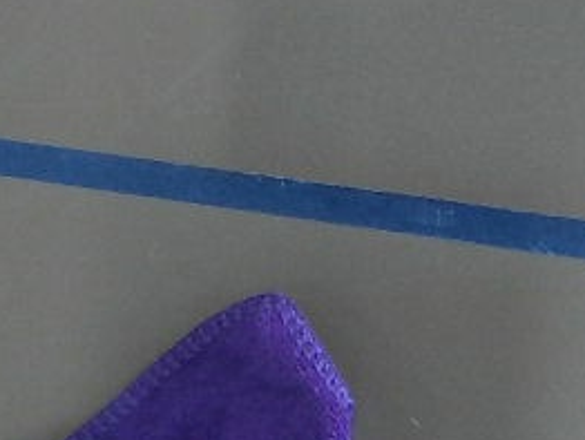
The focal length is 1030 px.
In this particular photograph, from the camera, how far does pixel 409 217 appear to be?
0.866 feet

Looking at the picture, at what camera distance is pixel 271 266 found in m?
0.274

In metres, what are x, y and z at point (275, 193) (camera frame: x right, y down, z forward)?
(-0.004, -0.007, 0.272)

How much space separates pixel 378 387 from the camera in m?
0.270

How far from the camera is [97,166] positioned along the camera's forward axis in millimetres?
282

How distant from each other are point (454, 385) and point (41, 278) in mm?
114

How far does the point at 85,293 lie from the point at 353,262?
73mm

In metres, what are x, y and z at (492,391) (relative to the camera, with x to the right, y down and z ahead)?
(0.051, 0.044, 0.263)

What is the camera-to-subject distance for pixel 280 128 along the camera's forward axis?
270 millimetres

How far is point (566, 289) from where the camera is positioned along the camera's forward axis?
256 millimetres

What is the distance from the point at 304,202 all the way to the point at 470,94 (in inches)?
2.01

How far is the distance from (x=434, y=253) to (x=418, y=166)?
0.074ft

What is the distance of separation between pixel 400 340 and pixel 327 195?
4.2 cm

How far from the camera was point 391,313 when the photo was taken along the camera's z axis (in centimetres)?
26.7

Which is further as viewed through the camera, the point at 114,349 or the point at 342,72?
the point at 114,349

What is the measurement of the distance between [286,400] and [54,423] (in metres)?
0.067

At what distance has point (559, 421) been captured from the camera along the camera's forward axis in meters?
0.259

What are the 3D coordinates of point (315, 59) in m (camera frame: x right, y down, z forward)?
(0.006, -0.042, 0.266)

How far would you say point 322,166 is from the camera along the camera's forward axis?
0.880ft
